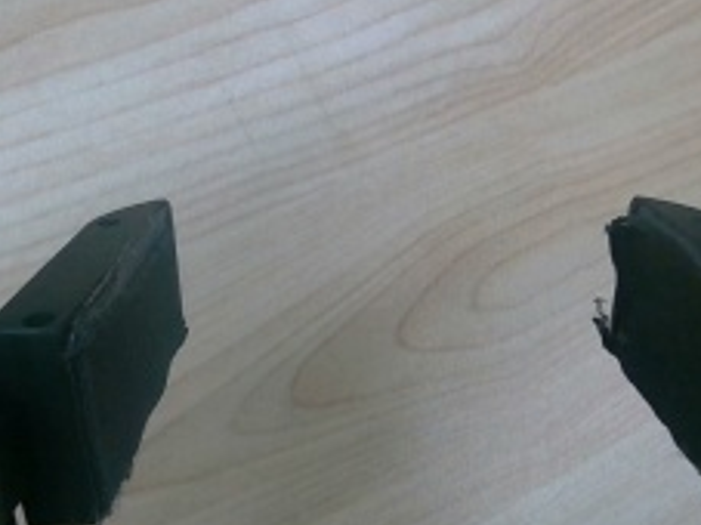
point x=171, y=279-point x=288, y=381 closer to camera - point x=171, y=279
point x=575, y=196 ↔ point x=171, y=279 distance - 4.7 inches
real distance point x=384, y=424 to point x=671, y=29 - 5.6 inches
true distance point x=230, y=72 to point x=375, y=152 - 1.7 inches
